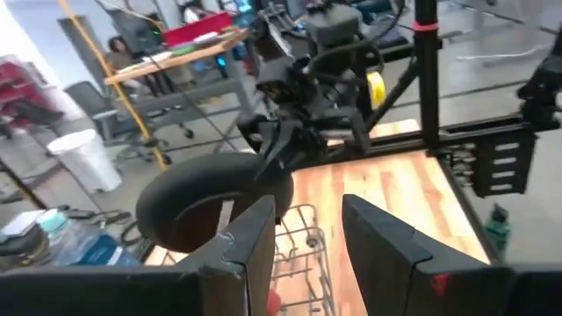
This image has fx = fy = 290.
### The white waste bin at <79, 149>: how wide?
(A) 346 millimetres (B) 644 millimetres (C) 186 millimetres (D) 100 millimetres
A

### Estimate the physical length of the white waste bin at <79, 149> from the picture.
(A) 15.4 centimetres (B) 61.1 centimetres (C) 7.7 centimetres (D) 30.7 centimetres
B

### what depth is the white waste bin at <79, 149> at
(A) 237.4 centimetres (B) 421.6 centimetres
A

